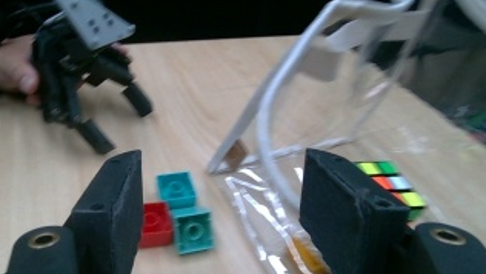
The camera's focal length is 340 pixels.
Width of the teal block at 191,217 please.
3.0 centimeters
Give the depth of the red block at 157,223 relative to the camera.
27.7 centimeters
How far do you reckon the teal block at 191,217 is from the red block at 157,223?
2.8 centimeters
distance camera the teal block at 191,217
28.1 centimeters
